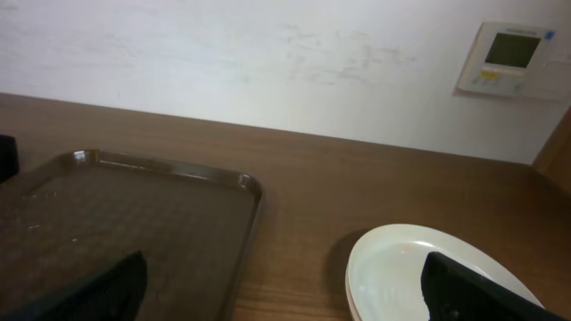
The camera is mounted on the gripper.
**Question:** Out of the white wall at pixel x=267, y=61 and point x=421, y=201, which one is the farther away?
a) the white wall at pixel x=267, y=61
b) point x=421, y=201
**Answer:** a

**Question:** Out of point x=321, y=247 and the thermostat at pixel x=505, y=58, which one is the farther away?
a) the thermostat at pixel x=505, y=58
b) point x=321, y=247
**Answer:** a

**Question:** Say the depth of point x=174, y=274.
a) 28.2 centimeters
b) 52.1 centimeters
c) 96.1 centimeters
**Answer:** a

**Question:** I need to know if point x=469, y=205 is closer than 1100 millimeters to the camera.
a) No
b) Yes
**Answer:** b

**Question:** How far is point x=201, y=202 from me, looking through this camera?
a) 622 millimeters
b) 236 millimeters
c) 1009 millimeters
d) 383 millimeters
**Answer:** d

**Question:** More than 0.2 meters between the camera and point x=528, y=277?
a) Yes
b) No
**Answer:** a

